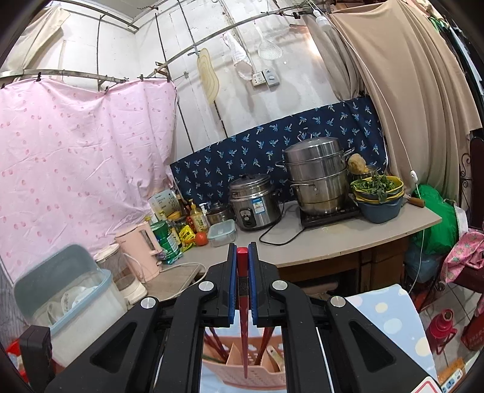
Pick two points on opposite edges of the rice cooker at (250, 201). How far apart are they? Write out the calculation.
Physical size ≈ 24.0 cm
Endpoints: (233, 208), (276, 193)
Apparent size = √((276 − 233)² + (208 − 193)²) = 46 px
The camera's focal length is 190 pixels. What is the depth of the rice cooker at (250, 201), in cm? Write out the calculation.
Depth = focal length × physical size / apparent size = 190 × 24.0 / 46 = 99.1 cm
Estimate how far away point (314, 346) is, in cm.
4.3
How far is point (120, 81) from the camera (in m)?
0.885
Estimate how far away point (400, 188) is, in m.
0.545
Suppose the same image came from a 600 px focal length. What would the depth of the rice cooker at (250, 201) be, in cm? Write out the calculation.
Depth = focal length × physical size / apparent size = 600 × 24.0 / 46 = 313.0 cm
